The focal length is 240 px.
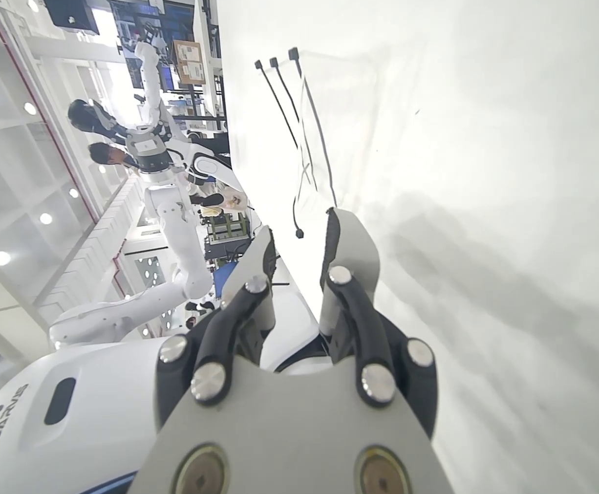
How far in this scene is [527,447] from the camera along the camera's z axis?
86 mm

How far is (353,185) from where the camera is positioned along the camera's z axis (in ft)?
0.492

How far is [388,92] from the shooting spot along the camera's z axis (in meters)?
0.107

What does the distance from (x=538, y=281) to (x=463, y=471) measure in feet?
0.357

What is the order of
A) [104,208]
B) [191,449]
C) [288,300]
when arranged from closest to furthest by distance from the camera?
1. [191,449]
2. [288,300]
3. [104,208]

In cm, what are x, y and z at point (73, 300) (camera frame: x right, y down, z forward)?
(-354.2, 82.5, 351.4)

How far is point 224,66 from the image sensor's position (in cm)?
51.3

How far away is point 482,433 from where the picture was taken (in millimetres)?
102

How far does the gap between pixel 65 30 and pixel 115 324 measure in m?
5.413

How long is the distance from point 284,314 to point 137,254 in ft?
19.170

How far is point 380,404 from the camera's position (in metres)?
0.055

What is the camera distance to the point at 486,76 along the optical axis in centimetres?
7.1

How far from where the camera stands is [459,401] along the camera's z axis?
4.31 inches

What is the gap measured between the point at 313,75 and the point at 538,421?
0.748 feet

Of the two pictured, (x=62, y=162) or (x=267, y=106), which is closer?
(x=267, y=106)

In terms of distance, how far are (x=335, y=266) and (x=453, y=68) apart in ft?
0.294

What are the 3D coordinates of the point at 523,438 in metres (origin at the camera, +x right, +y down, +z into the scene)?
(0.085, 0.072, 0.087)

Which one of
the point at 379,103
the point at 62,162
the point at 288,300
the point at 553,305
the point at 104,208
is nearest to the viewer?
the point at 553,305

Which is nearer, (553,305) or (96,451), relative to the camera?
(553,305)

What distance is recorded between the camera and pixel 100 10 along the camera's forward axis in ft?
9.696

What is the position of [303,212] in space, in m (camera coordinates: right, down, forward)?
(0.006, -0.039, 0.239)

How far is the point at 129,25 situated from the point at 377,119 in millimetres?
4950

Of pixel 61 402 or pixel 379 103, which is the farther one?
pixel 61 402
